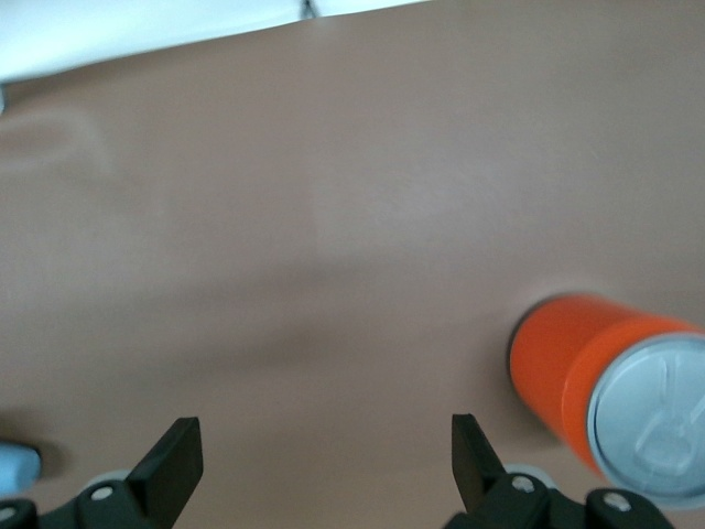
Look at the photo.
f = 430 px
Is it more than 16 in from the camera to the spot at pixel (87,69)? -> yes
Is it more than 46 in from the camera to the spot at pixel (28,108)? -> no
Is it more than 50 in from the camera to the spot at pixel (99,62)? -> no
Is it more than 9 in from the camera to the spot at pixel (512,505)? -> no
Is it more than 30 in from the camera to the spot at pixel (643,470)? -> no
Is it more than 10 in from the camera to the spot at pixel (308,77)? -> yes
